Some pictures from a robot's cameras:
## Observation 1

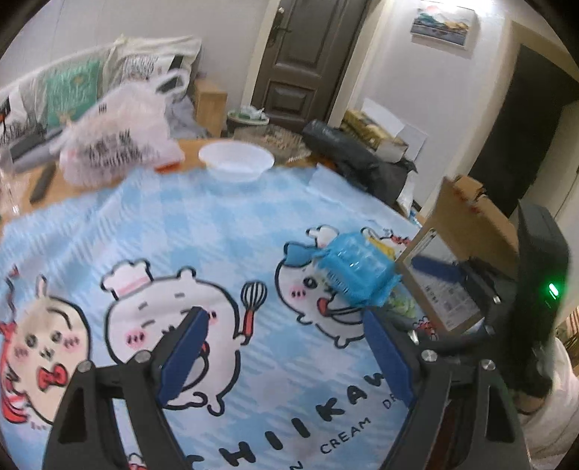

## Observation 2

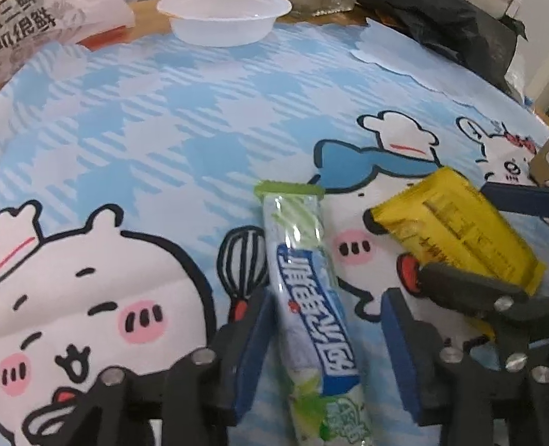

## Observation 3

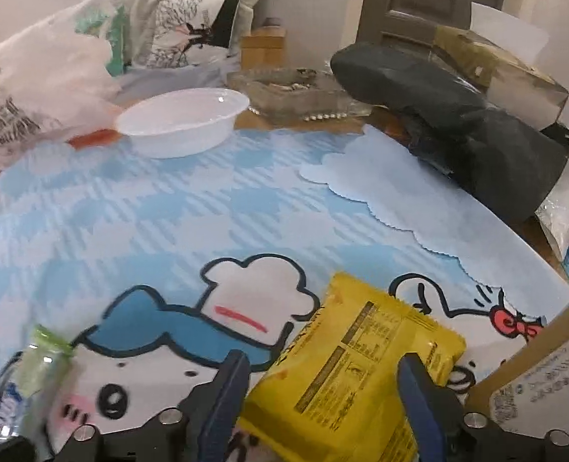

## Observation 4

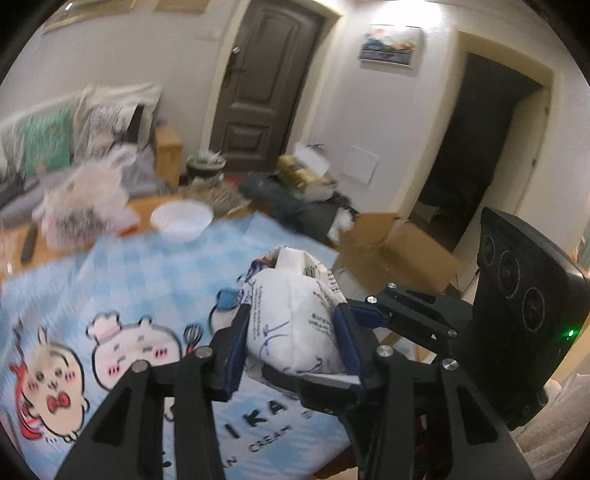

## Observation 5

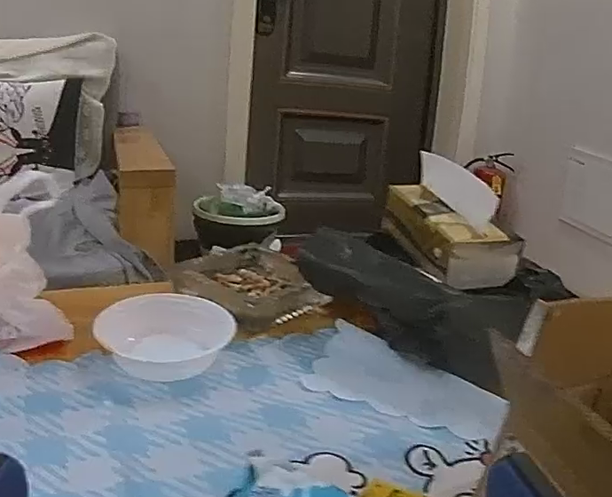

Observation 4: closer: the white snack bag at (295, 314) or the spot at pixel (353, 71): white snack bag at (295, 314)
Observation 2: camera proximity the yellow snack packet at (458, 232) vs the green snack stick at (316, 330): green snack stick
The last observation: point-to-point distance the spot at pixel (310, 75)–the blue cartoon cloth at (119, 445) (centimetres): 194
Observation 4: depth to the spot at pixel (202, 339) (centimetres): 28
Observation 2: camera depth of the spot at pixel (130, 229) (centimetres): 15
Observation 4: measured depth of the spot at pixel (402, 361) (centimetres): 7
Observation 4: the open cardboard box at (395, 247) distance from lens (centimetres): 41
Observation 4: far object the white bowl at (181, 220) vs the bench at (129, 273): white bowl
